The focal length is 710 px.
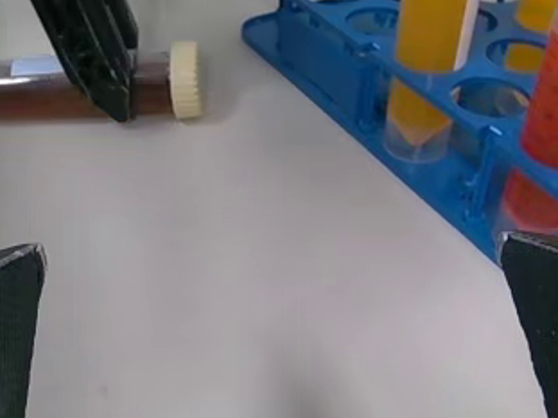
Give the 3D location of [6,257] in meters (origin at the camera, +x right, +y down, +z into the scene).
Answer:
(-0.034, 0.006, 0.087)

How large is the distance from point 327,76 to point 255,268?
11.4cm

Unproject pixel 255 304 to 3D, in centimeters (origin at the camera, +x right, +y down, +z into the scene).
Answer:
(-0.8, 3.2, 24.0)

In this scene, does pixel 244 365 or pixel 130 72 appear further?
pixel 130 72

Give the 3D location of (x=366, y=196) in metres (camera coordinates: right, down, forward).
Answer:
(0.035, -0.005, 0.289)

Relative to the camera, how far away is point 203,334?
22.9 centimetres

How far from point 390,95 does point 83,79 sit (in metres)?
0.128

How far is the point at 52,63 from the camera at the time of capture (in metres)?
0.316

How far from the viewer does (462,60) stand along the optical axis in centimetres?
27.7

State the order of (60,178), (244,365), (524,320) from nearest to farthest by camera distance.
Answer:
(524,320), (244,365), (60,178)

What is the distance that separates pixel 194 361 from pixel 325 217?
85 mm

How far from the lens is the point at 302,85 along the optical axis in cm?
34.0

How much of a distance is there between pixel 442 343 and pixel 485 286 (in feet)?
0.110

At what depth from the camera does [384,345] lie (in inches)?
8.98

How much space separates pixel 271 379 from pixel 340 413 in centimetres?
2.3

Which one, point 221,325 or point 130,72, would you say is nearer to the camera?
point 221,325

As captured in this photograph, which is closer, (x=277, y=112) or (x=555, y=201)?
(x=555, y=201)

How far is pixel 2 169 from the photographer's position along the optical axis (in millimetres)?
294

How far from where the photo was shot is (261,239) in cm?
26.7

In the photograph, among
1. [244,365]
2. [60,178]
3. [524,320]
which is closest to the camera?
[524,320]

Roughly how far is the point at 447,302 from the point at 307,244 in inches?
2.11

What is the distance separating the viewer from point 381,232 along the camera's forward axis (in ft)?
0.894

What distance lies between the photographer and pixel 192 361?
220 mm
